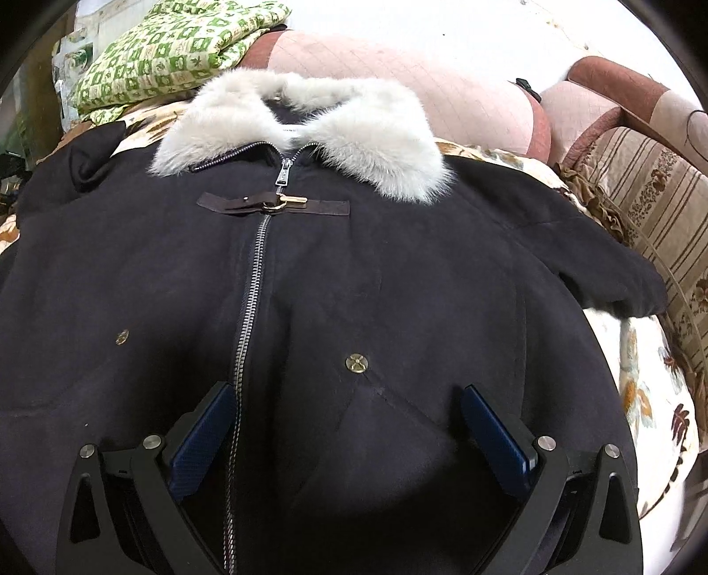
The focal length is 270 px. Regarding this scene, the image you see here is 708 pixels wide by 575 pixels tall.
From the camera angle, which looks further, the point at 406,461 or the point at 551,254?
the point at 551,254

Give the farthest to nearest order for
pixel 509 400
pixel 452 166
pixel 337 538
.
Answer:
1. pixel 452 166
2. pixel 509 400
3. pixel 337 538

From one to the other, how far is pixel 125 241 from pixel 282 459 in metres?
0.180

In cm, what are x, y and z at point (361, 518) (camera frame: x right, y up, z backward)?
(0.4, -7.3, -7.2)

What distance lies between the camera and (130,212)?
0.163 metres

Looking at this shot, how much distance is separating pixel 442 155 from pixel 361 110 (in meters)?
0.119

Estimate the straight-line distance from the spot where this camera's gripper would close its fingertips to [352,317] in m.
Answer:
0.031

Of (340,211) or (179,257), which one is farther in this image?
(340,211)

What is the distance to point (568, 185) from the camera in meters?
0.488

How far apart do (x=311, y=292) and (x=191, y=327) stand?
65mm

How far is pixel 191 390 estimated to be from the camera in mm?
101

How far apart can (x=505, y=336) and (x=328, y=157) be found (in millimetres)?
221

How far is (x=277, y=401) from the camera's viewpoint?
0.331ft

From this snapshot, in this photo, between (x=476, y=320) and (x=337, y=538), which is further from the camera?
(x=476, y=320)

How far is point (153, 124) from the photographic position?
0.326m

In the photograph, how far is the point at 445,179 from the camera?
10.15 inches

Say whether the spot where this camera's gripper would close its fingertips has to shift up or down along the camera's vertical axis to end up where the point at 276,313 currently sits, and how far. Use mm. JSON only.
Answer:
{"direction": "up", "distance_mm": 32}

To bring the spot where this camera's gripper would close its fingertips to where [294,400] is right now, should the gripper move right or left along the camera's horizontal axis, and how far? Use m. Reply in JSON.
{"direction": "left", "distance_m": 0.023}

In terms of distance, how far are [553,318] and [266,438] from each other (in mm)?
174

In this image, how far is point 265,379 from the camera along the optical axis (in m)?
0.109

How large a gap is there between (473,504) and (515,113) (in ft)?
2.442

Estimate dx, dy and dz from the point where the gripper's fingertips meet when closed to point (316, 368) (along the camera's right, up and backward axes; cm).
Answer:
(-1.5, 1.0, 1.9)

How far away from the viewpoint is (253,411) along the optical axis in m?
0.102

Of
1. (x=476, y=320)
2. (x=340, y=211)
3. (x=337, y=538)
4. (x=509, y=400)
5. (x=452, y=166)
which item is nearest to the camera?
(x=337, y=538)

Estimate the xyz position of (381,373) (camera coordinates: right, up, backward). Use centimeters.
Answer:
(1.4, -3.0, -11.5)

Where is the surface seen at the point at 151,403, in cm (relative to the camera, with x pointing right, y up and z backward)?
(-8.4, -4.2, -8.8)

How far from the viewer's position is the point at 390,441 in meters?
0.093
